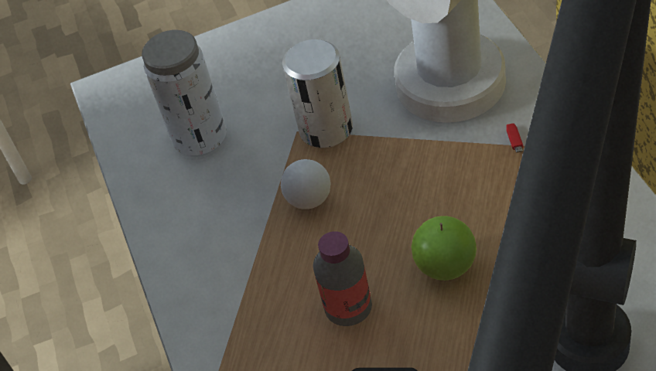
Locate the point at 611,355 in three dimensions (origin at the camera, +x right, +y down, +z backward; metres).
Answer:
(0.269, 0.162, -1.036)

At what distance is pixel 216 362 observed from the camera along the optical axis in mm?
1137

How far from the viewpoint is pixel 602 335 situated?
3.389ft

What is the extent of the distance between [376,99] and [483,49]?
5.67 inches

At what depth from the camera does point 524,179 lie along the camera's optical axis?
64.8cm

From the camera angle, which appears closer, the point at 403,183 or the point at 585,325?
the point at 585,325

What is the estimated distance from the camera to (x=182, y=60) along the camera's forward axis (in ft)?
4.01

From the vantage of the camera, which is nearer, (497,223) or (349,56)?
(497,223)

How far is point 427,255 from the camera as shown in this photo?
3.683ft

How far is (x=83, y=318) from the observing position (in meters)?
2.05

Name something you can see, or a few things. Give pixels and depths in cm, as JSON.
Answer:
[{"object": "can", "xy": [318, 93], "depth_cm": 123.7}, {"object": "ball", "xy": [305, 184], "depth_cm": 121.2}]

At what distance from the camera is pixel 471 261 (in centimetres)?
113.4

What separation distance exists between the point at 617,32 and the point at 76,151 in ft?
5.96

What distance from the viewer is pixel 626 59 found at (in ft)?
2.67

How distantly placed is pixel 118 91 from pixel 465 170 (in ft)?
1.57

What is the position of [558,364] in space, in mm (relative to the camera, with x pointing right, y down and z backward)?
(226, 175, -1070)

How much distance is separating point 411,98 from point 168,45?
292mm

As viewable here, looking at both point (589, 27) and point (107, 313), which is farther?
point (107, 313)
